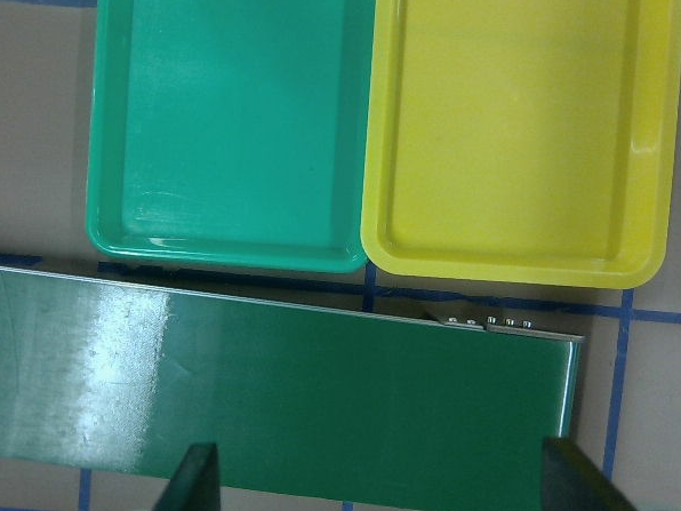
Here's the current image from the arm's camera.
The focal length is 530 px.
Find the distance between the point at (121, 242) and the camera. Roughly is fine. 47 centimetres.
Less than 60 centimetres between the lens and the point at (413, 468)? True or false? True.
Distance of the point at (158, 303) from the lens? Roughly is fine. 42 centimetres.
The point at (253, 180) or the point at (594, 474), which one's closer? The point at (594, 474).
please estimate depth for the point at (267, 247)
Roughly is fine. 48 centimetres.
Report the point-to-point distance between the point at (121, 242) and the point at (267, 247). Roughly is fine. 13 centimetres.
